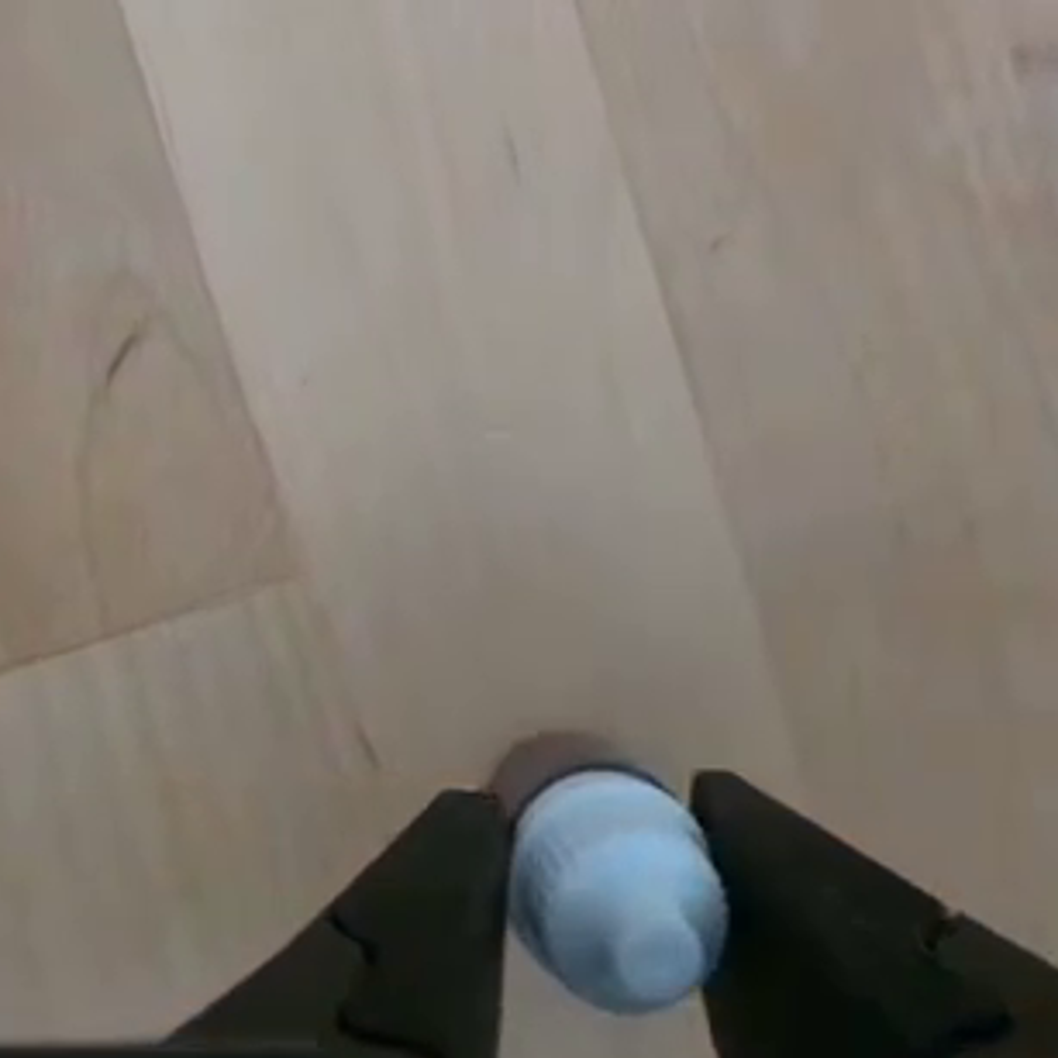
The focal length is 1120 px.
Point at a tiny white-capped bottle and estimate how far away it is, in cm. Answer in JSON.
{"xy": [611, 904], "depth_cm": 8.3}
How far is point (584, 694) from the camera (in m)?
0.122
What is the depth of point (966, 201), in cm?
12.5
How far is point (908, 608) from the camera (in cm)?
12.5
